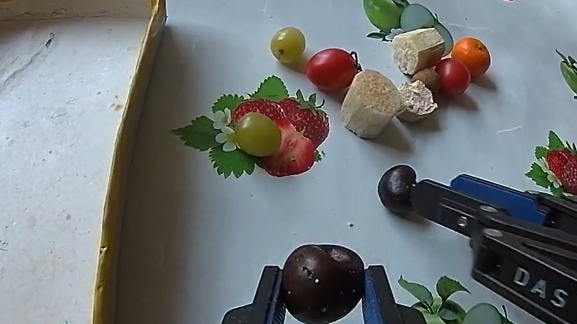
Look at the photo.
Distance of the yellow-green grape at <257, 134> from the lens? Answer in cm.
Somewhere near 20.3 centimeters.

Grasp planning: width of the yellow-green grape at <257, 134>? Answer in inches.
1.0 inches or so.

